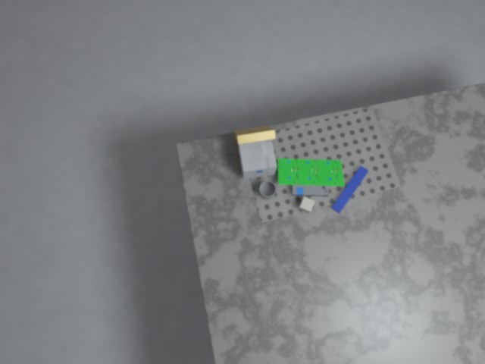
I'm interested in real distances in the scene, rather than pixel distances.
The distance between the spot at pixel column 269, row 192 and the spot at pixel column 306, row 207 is 0.106 m.
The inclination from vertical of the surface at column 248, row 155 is 90 degrees.
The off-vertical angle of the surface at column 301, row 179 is 70 degrees.
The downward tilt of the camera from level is 76 degrees.
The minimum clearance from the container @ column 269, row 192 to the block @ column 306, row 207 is 0.070 m.
